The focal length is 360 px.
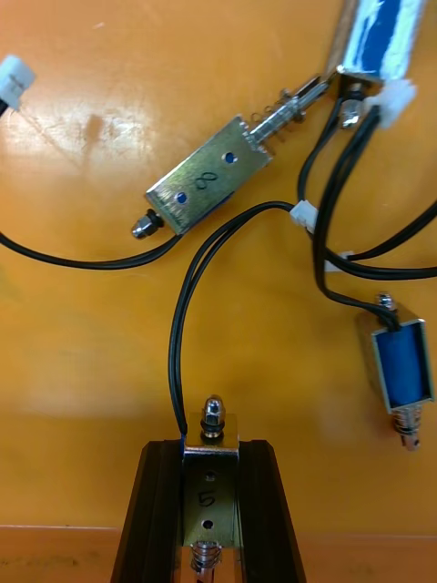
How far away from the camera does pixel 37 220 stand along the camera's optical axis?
104mm

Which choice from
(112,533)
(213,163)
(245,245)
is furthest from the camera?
(112,533)

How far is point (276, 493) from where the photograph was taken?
0.273ft

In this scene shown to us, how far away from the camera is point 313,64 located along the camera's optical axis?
0.094 m

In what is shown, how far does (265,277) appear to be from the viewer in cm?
11.0

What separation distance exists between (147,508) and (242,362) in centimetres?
5.2

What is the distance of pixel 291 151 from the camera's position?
0.326 ft

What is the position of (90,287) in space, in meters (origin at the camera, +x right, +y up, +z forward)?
(-0.037, -0.001, 0.110)

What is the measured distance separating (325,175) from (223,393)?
0.076 metres

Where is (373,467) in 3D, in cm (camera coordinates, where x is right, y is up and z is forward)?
(6.0, -6.8, 13.0)

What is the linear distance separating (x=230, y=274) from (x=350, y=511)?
0.344ft

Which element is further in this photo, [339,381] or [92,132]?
[339,381]

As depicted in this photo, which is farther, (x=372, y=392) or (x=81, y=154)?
(x=372, y=392)

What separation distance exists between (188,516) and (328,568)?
0.072 meters

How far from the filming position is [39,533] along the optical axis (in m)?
0.135

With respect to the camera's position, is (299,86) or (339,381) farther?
(339,381)

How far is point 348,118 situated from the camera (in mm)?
89

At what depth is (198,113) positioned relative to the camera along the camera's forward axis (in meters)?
0.097

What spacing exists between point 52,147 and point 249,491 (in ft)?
0.338

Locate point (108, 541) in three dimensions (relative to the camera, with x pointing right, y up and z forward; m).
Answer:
(-0.038, -0.098, 0.134)

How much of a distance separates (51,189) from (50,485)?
0.107m

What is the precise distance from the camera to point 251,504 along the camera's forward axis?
80 millimetres

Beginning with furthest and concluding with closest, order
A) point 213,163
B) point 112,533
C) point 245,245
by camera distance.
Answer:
point 112,533
point 245,245
point 213,163
